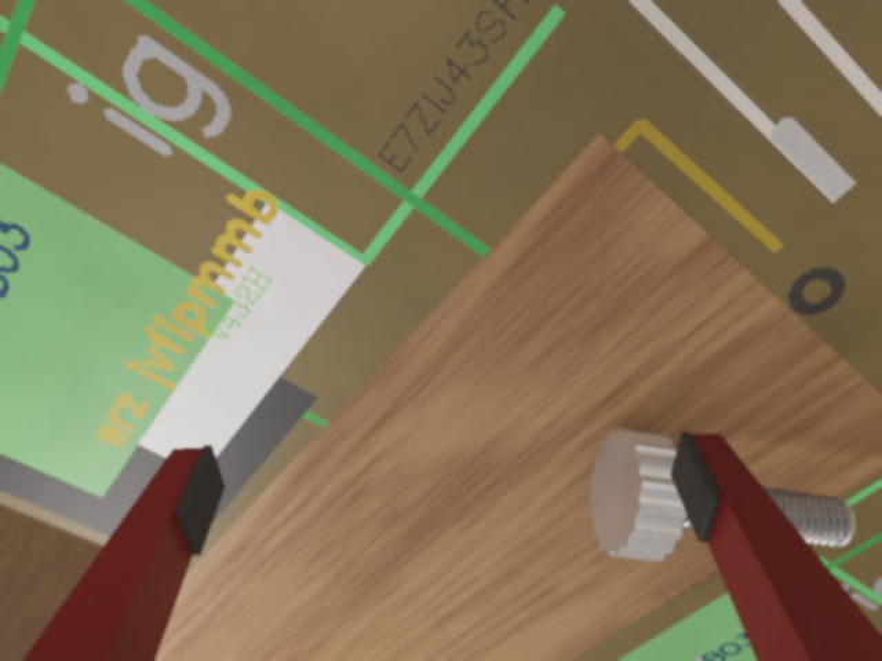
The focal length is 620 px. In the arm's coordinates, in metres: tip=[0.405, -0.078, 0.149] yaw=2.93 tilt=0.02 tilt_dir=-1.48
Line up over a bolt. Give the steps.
Bolt: at (656, 512)
Going straight down, the gripper lands at: (443, 267)
Error right in the picture ~ 0.073 m
Error up in the picture ~ -0.075 m
Picture right, in the arm's axes = (cos(yaw), sin(yaw)) = (cos(2.93), sin(2.93)) = (-0.978, 0.210)
Picture up, in the arm's axes = (-sin(yaw), cos(yaw)) = (-0.210, -0.978)
Move = error right * picture right + error up * picture up = 0.073 * (-0.978, 0.210) + (-0.075) * (-0.210, -0.978) = (-0.056, 0.089) m
Target = tip + move = (0.405, -0.078) + (-0.056, 0.089) = (0.349, 0.011) m
Length of the move = sqrt((-0.056)**2 + 0.089**2) = 0.105 m
Lined up to begin with (within 0.02 m)? 0.105 >= 0.02, so no
